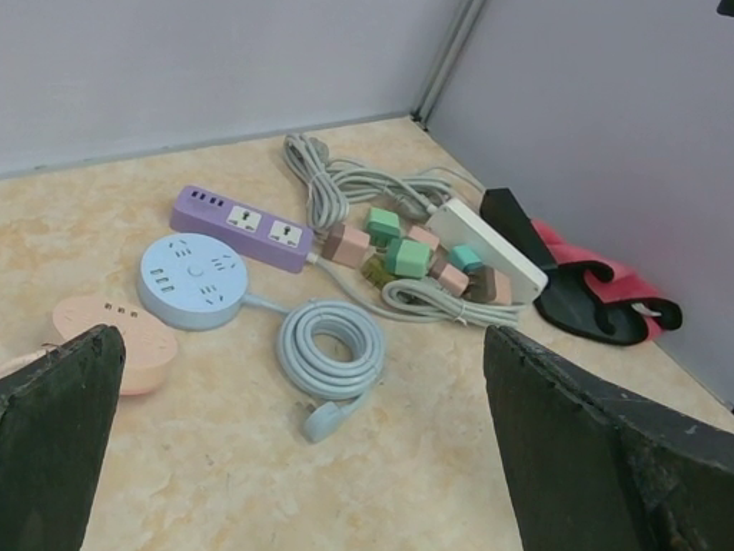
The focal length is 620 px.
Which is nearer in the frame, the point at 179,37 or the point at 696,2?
the point at 179,37

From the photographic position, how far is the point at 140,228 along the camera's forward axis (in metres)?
0.661

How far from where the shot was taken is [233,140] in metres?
0.844

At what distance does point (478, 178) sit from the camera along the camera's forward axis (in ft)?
3.549

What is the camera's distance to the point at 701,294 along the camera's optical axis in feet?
2.889

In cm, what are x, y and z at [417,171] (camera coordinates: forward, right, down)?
(94.5, 7.2, -15.8)

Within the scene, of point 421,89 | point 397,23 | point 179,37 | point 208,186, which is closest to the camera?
point 179,37

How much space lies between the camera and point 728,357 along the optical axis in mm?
879

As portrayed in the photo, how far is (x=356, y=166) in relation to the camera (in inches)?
32.10

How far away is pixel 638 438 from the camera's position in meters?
0.088

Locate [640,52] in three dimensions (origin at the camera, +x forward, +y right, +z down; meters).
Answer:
(0.845, 0.357, -0.295)

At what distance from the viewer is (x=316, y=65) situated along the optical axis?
0.874 metres

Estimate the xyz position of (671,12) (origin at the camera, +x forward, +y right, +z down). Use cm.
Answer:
(80.5, 37.9, -33.1)

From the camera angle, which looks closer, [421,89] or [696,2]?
[696,2]

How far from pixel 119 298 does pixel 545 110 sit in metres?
0.691

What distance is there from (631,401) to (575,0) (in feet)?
2.986

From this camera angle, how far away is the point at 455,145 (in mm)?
1099

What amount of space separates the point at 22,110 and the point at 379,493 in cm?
54.4

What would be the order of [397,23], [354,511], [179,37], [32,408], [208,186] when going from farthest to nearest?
1. [397,23]
2. [208,186]
3. [179,37]
4. [354,511]
5. [32,408]

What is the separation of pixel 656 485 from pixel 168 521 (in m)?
0.457

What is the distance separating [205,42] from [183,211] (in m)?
0.221

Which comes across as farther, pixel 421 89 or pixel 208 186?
pixel 421 89

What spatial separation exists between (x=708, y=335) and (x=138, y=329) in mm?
758
